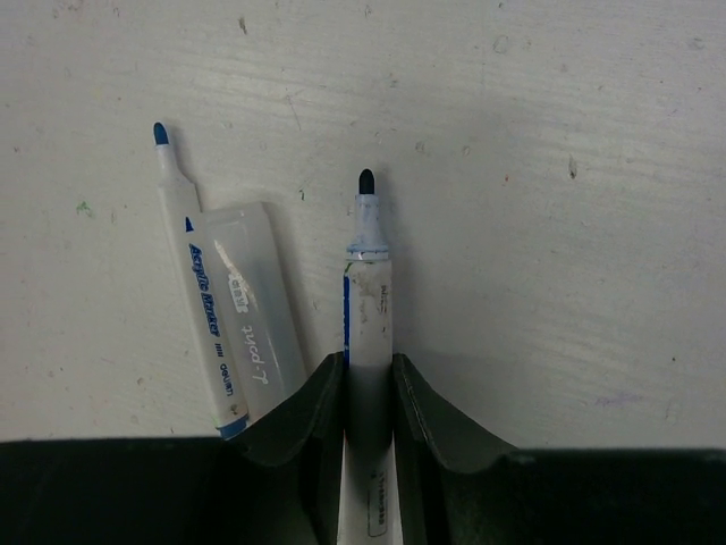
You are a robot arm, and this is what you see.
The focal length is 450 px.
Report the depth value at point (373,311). about 12.4 centimeters
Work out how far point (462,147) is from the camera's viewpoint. about 13.0 centimeters
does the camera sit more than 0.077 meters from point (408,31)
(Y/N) Y
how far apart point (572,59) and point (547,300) about 6.8 centimeters
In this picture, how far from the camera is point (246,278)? about 14.1 centimeters
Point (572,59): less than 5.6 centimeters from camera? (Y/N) N
